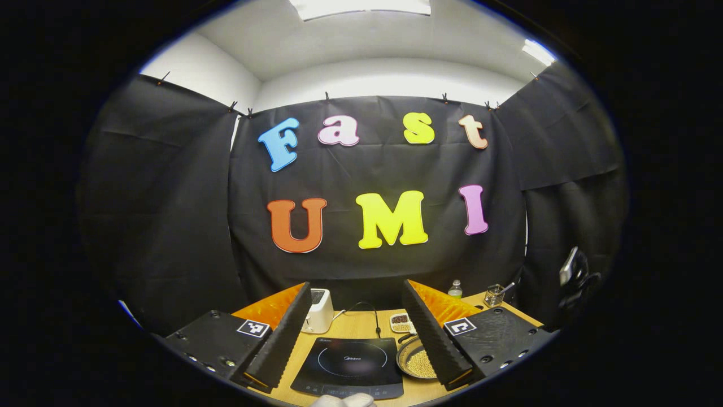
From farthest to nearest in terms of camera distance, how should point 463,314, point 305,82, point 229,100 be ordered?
point 305,82
point 229,100
point 463,314

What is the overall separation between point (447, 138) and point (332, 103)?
0.711m

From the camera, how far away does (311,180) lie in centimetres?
86.4

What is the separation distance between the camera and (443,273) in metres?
0.787

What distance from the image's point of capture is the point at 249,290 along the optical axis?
76.7 cm

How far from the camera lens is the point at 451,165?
85.7 centimetres

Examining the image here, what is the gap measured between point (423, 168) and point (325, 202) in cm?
52.9

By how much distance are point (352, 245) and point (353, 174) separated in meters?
0.386

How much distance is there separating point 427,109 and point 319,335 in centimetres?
141.9

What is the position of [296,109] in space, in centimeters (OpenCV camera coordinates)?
(-39.1, -67.1, 92.0)

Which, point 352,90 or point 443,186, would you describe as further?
point 352,90

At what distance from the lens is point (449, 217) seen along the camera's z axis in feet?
2.687

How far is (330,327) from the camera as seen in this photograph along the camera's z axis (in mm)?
573

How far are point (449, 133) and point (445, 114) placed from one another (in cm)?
17.1

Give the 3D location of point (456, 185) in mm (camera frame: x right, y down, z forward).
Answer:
(504, -121, 851)

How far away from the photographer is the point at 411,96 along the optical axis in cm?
95.1

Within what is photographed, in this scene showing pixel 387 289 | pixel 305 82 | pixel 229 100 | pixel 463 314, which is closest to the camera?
pixel 463 314

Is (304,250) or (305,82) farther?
(305,82)

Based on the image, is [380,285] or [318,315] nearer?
[318,315]

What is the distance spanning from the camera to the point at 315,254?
2.668 feet

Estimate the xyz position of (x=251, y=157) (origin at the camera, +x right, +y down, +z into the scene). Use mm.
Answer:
(-631, -314, 875)

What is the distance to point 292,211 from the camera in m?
0.845

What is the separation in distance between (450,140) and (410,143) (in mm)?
250
